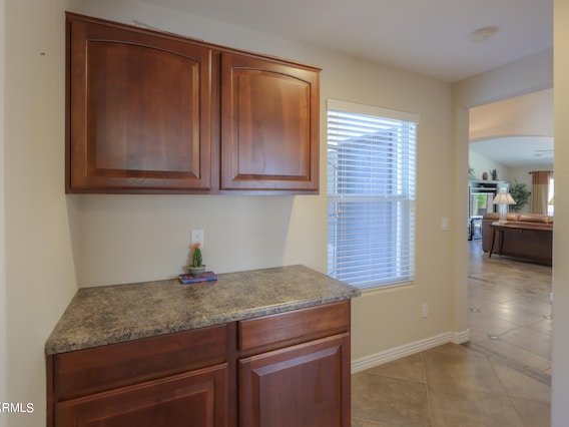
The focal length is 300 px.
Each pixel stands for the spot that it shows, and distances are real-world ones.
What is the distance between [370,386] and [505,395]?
0.93m

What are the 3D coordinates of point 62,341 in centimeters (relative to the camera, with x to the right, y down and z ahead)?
(-74, 43, 99)

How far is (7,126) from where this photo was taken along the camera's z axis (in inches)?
26.5

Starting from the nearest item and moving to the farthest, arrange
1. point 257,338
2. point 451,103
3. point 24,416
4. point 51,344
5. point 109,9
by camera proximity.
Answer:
point 24,416, point 51,344, point 257,338, point 109,9, point 451,103

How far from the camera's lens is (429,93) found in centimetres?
270

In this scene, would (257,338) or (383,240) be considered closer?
(257,338)

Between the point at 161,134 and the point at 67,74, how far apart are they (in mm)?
411

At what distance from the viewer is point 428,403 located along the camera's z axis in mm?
2028

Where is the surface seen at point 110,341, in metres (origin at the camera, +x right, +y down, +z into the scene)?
(-0.62, 0.45, 1.04)

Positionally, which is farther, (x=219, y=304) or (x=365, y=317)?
(x=365, y=317)

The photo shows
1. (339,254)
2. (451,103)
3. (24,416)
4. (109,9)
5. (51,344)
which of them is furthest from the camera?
(451,103)

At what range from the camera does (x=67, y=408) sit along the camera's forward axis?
1.00 m

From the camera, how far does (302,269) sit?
77.6 inches

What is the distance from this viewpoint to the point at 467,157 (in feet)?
9.28

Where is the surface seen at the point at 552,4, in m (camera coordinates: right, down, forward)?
(1.49, -1.16, 1.66)

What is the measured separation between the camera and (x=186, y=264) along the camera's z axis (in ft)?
5.75

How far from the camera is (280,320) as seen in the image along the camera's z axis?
136 centimetres

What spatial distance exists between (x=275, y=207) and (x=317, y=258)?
50cm

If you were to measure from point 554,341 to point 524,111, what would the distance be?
18.6ft

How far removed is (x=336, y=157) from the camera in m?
2.26

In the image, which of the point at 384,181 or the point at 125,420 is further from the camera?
the point at 384,181

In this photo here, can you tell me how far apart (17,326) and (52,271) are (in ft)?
1.15

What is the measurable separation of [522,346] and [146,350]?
3372 mm
